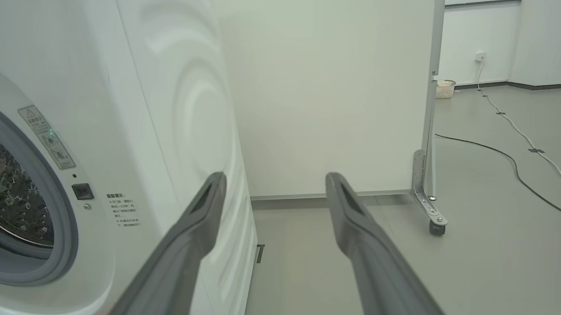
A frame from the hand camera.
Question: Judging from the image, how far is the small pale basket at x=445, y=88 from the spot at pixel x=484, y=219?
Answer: around 93.2 inches

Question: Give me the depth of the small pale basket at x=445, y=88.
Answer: around 109.9 inches

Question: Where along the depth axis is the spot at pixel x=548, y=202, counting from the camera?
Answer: around 36.5 inches

